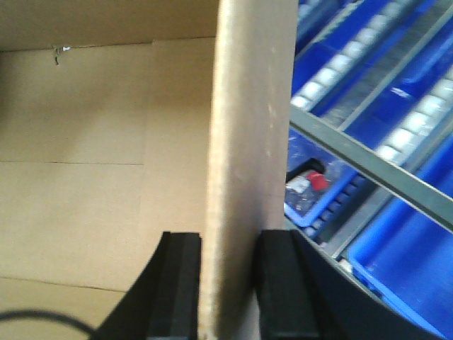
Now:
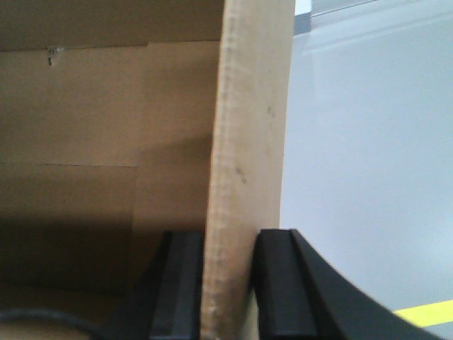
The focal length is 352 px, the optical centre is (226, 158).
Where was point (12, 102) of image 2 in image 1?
[22, 105]
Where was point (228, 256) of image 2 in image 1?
[225, 256]
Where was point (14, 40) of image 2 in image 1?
[24, 44]
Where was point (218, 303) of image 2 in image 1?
[215, 303]
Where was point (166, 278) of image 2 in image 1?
[164, 277]
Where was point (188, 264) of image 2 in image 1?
[186, 264]
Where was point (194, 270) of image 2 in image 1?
[191, 270]
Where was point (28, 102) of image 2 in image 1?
[38, 105]
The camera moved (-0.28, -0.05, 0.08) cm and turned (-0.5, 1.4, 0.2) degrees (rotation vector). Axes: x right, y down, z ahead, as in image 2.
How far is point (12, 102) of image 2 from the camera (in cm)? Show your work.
In image 1: (22, 105)
Lens distortion: small
Without the rotation = (22, 105) rotated by (0.5, -1.4, -0.2) degrees = (10, 102)
Disparity in x = 10 − 12 = -2 px, too small to triangulate
Estimated depth ≈ 39.8 cm
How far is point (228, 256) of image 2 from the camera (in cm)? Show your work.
In image 1: (225, 256)
Lens distortion: small
Without the rotation = (225, 256) rotated by (0.5, -1.4, -0.2) degrees = (217, 253)
Disparity in x = 217 − 228 = -11 px
Pixels from centre = 217 − 226 = -9 px
Depth = (focal length × move right − pixels from centre × move ahead) ÷ disparity = (352 × (-0.28) − (-9) × 0.08) ÷ (-11) = (-98.56 − (-0.72)) ÷ (-11) = -97.84 ÷ (-11) = 8.9 cm
